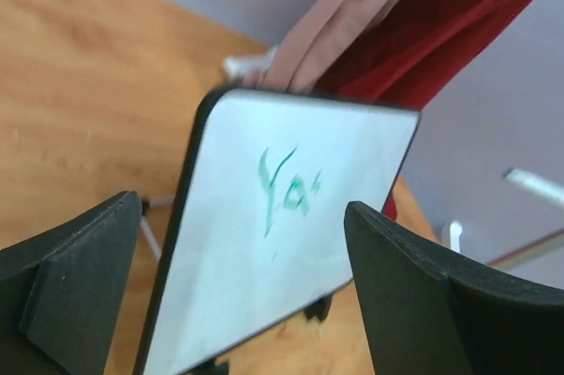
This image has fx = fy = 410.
the whiteboard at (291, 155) horizontal side vs hand - Right
the whiteboard distance from lens - 27 centimeters
